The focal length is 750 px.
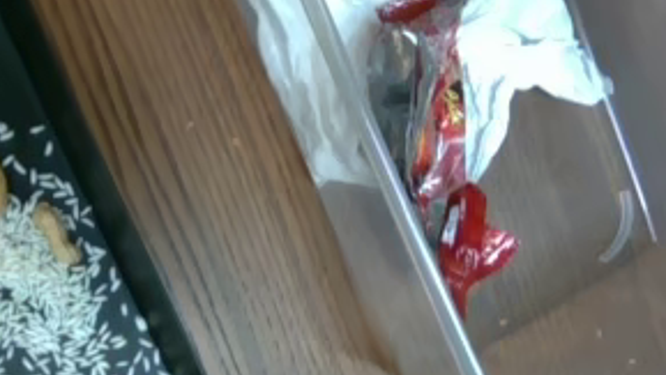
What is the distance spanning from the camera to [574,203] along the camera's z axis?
0.407 m

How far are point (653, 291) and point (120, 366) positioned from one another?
0.934 feet

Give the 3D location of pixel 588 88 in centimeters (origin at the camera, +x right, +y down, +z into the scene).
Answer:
(12.0, -4.7, 38.9)

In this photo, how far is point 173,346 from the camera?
0.318m

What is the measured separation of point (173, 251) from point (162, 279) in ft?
0.060

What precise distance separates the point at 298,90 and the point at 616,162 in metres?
0.184

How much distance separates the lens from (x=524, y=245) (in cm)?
39.6

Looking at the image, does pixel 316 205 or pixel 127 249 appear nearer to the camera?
pixel 127 249

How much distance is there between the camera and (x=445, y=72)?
31.4 centimetres

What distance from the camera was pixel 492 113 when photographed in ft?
1.185

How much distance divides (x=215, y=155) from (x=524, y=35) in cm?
15.4

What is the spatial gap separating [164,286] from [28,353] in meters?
0.064

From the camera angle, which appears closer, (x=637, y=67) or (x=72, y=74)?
(x=72, y=74)

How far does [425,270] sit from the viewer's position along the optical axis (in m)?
0.266

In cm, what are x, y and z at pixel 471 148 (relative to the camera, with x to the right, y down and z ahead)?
(6.0, -1.7, 35.3)

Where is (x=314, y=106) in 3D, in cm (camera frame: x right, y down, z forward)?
(-0.9, -3.4, 32.8)

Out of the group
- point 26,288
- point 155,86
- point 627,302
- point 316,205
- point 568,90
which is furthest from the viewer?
point 627,302

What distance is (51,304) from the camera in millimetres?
300

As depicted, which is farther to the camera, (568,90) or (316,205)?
(568,90)

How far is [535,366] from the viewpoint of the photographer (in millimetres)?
398

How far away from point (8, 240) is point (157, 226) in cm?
6.5

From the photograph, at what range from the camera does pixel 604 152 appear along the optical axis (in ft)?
1.360

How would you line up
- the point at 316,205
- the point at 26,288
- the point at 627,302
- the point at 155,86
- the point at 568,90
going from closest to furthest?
the point at 26,288 → the point at 155,86 → the point at 316,205 → the point at 568,90 → the point at 627,302
